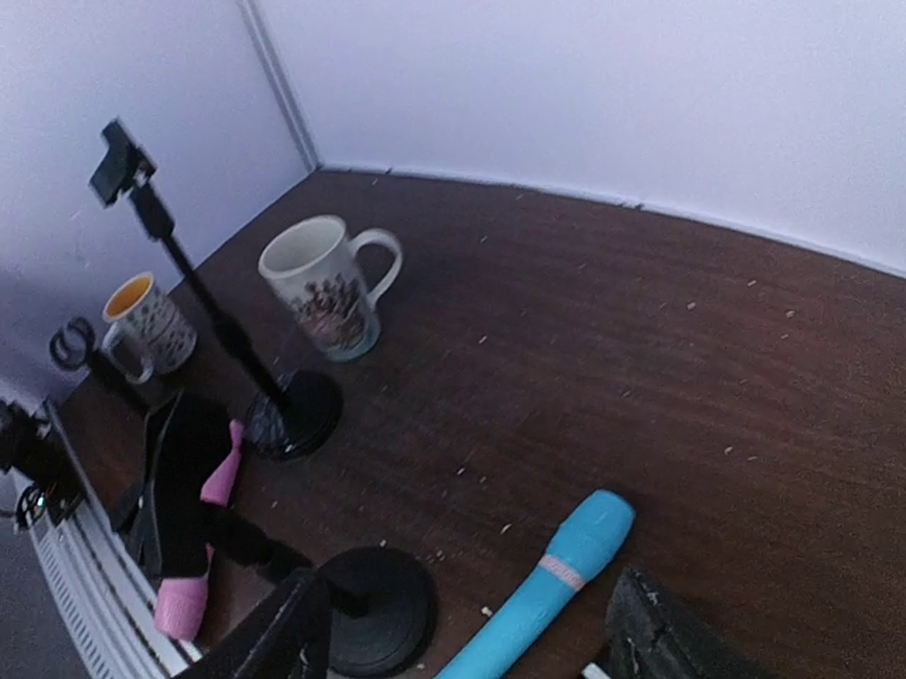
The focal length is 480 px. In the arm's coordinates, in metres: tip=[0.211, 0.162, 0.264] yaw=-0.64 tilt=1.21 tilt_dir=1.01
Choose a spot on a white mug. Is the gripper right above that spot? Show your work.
White mug: at (309, 268)
Going straight down, the gripper lands at: (544, 676)
Gap right in the picture ≈ -0.167 m
Gap up in the picture ≈ 0.316 m
Picture right, in the arm's axes = (cos(yaw), sin(yaw)) = (cos(-0.64), sin(-0.64)) = (0.802, -0.597)
Picture up, in the arm's axes = (-sin(yaw), cos(yaw)) = (0.597, 0.802)
Move = gap right × picture right + gap up × picture up = -0.167 × (0.802, -0.597) + 0.316 × (0.597, 0.802) = (0.055, 0.353) m
Target = tip + move = (0.211, 0.162) + (0.055, 0.353) = (0.266, 0.515) m
Length of the move = √(0.055² + 0.353²) = 0.357 m
Lined up (within 0.02 m)? 0.357 ≥ 0.02, so no
